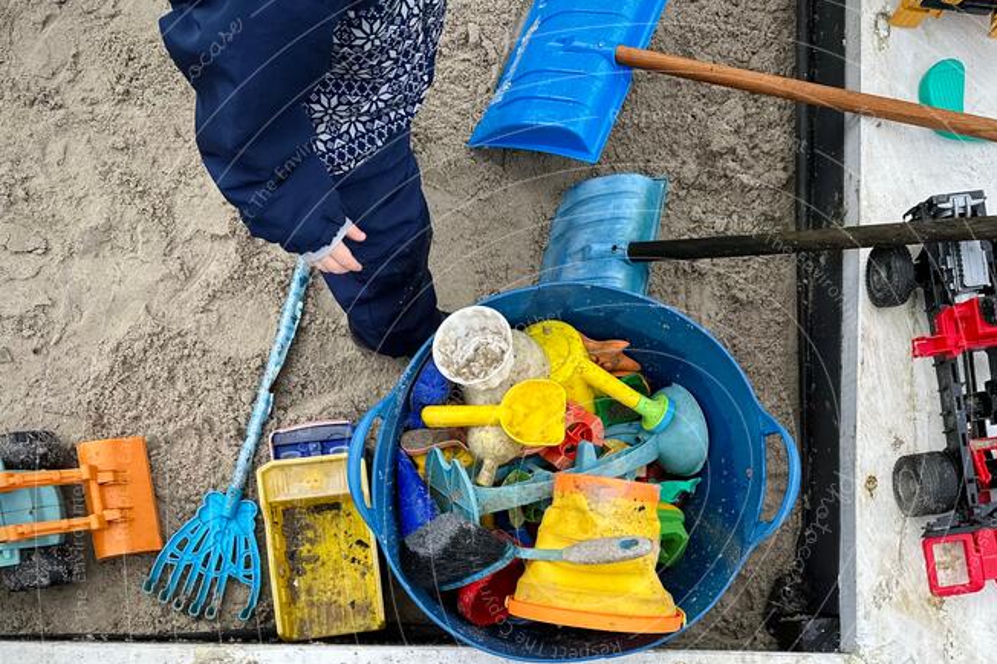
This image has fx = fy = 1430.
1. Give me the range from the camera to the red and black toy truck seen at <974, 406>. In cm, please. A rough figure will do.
147cm
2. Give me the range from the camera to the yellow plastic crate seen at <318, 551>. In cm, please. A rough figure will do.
149cm
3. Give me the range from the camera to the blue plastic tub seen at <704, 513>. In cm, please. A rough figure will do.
148cm
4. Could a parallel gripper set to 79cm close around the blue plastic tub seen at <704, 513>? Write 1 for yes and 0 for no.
1
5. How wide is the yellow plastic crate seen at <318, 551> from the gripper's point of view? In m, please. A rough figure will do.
0.11m
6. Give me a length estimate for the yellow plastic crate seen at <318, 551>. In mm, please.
189mm
